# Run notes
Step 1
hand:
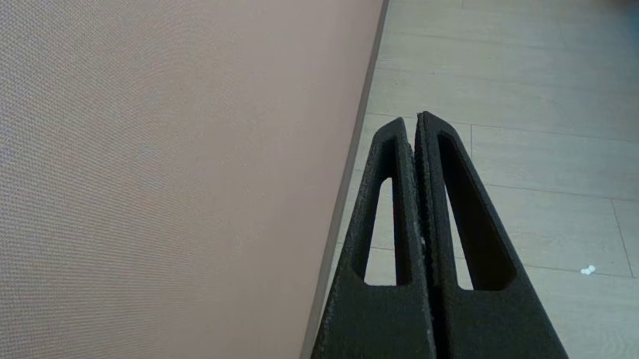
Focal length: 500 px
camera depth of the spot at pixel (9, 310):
0.192 m
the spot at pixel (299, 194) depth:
0.643 m
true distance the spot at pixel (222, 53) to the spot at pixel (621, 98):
1.226 m
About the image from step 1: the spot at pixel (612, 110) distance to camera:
1.193 m
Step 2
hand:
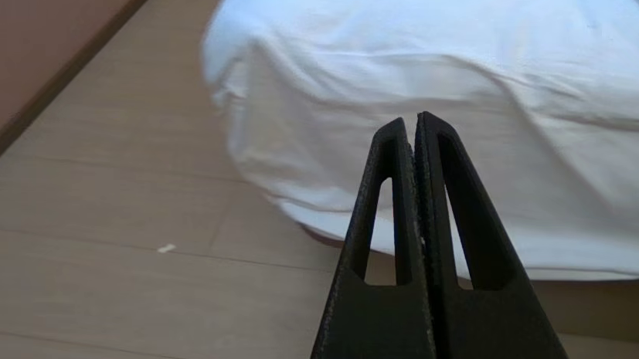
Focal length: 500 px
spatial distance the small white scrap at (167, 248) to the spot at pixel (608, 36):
0.830 m
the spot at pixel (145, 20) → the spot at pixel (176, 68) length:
0.302 m
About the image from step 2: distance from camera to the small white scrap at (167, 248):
0.996 m
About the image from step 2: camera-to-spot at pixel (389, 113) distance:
0.498 m
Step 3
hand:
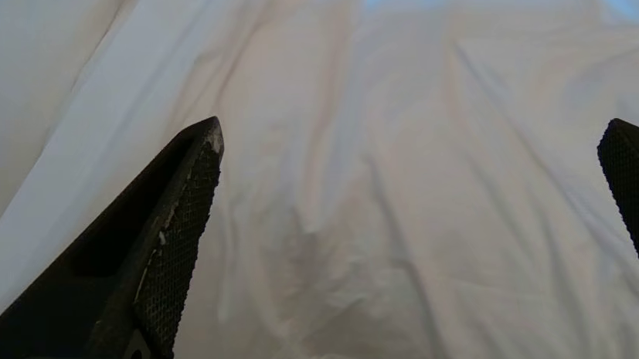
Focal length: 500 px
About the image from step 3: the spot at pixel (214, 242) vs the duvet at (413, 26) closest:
The spot at pixel (214, 242)
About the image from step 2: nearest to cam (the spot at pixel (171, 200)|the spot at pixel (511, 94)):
The spot at pixel (511, 94)
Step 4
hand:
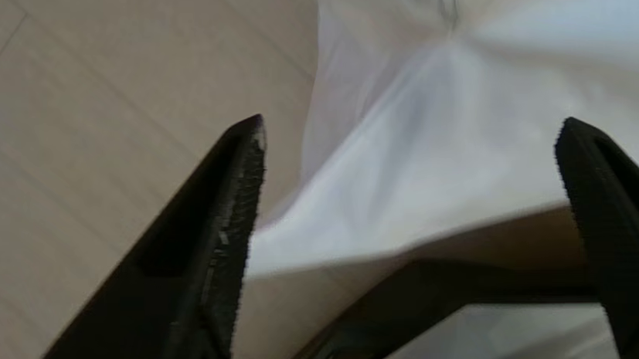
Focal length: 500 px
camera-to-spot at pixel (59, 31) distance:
0.755 m
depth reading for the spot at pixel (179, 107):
0.758 m
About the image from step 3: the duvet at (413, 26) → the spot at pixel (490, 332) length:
0.318 m
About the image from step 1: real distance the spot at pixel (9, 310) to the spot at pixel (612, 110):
1.335 m
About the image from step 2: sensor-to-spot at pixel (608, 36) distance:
0.452 m
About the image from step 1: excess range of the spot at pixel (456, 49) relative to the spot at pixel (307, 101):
0.769 m
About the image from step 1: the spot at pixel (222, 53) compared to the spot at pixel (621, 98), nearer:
The spot at pixel (222, 53)
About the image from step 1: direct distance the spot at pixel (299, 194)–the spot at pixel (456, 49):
0.958 m
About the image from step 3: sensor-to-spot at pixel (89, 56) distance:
0.475 m
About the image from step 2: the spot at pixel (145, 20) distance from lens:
1.587 m
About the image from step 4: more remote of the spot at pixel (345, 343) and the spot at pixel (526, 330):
The spot at pixel (345, 343)
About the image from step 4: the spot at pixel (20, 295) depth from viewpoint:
0.939 m
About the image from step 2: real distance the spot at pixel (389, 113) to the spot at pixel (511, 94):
0.120 m
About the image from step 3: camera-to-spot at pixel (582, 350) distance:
0.417 m
